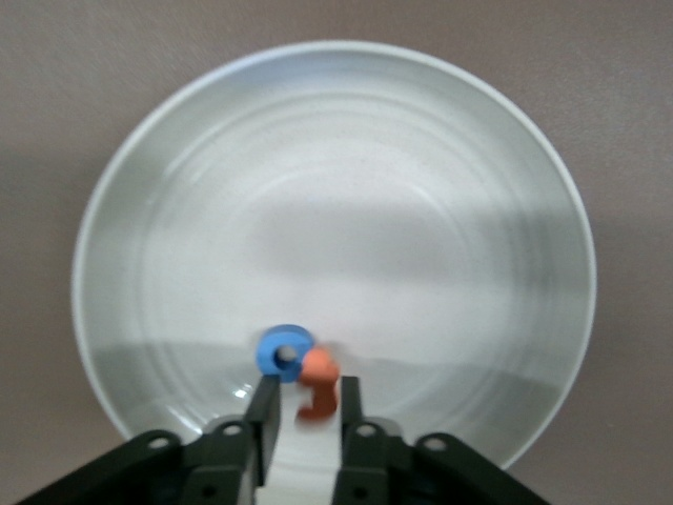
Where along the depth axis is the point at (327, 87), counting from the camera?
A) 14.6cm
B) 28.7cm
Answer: A
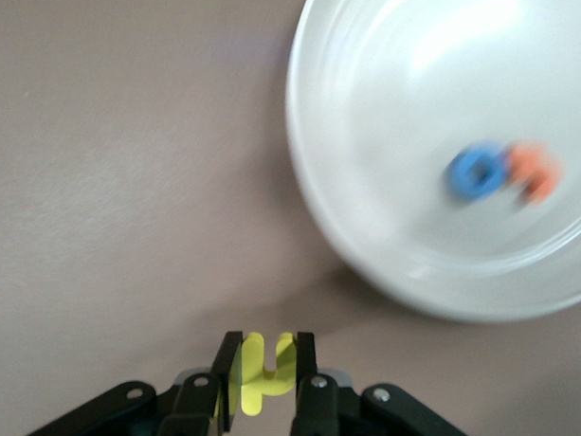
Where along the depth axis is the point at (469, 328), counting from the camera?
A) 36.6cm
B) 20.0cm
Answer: B
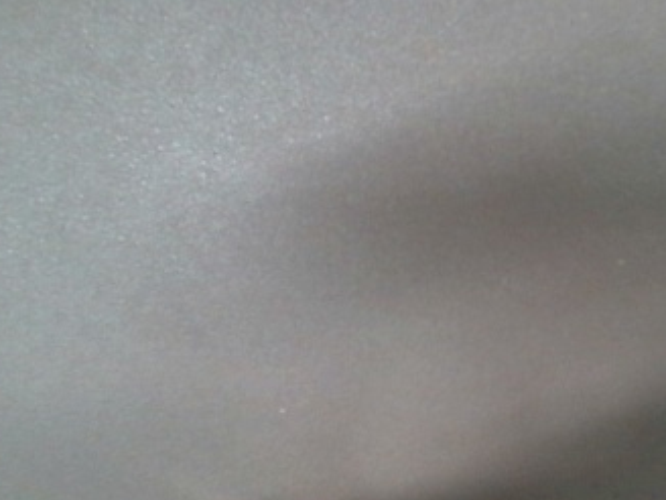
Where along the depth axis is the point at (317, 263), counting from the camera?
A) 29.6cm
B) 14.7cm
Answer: B
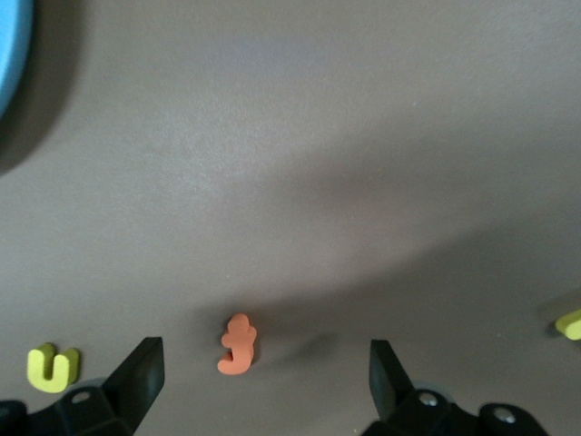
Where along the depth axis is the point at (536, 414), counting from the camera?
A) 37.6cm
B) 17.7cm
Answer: B
